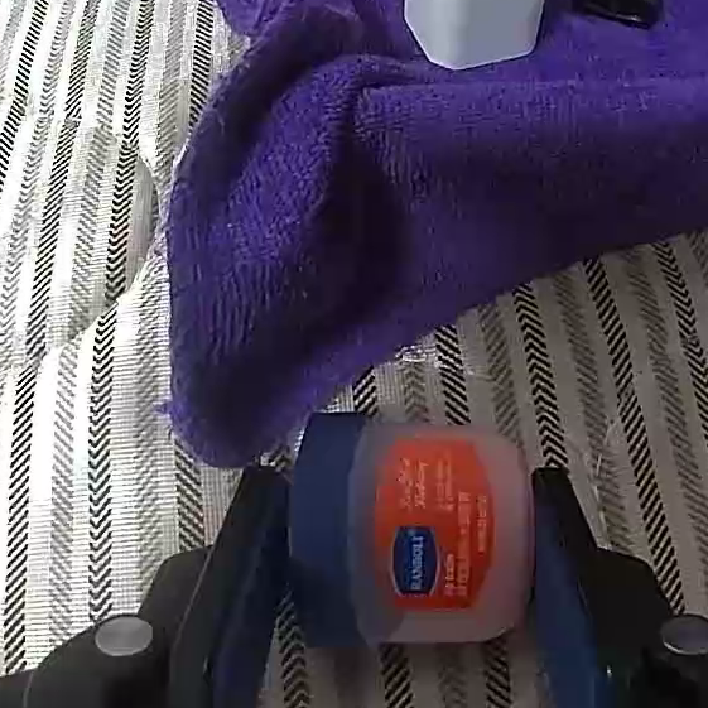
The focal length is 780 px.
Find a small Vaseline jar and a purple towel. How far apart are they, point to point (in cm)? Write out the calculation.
Small Vaseline jar: pixel (412, 523), depth ≈ 10.4 cm
Purple towel: pixel (362, 193), depth ≈ 12.1 cm
Offset across the image ≈ 4.8 cm
Depth offset = 12.1 - 10.4 = 1.7 cm
Distance = √(offset across the image² + depth offset²) = √(4.8² + 1.7²) = 5.1 cm
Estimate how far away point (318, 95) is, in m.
0.112
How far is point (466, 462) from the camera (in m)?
0.110
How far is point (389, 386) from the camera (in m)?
0.136
